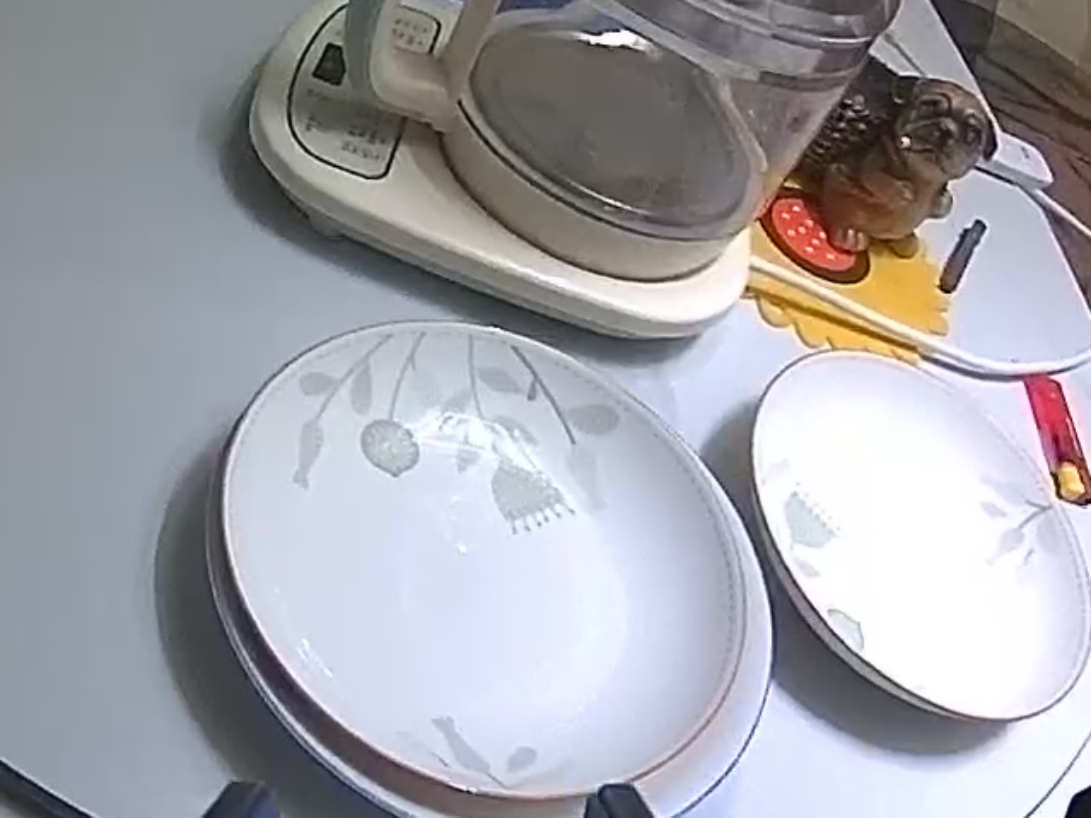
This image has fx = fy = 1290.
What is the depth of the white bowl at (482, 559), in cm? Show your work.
True size ≈ 18.4 cm
Opposite edges: (249, 405), (712, 714)
Apparent size = √((712 - 249)² + (714 - 405)²) = 557 px
Distance = focal length · true size / apparent size = 1290 · 18.4 / 557 = 42.6 cm
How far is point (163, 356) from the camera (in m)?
0.48
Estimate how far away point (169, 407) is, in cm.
47.0
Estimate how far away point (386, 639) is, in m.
0.41
